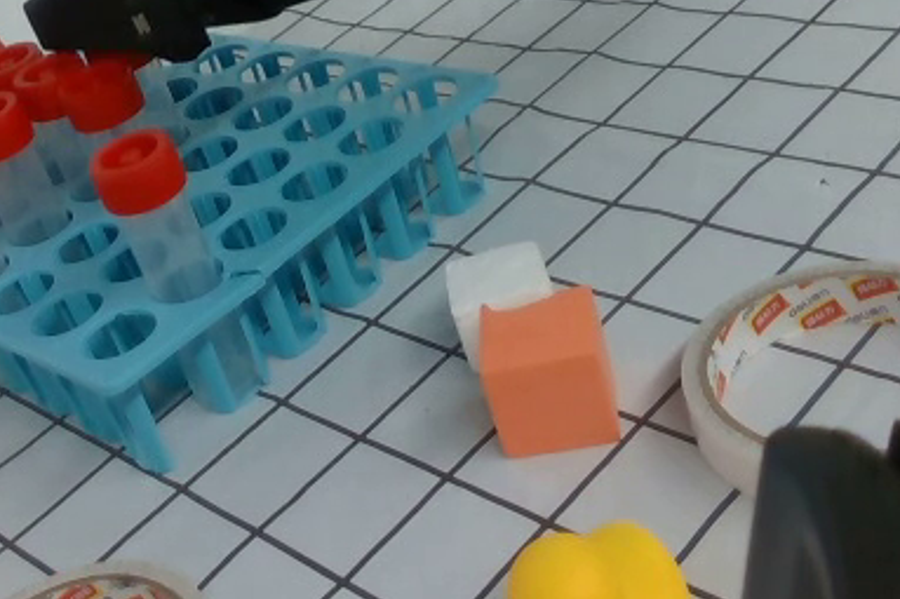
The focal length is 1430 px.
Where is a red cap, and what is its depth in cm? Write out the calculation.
Location: (135, 170)
Endpoints: (97, 189), (180, 156)
Size in the image = sqrt((180 - 97)^2 + (189 - 156)^2) = 89 px
Actual size ≈ 2.8 cm
Distance = focal length * actual size / size in the image = 1430 * 2.8 / 89 = 45.0 cm
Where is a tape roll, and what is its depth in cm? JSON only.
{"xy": [797, 304], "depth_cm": 43.9}
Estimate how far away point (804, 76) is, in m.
0.569
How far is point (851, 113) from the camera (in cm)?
53.6
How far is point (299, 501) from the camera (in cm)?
44.8
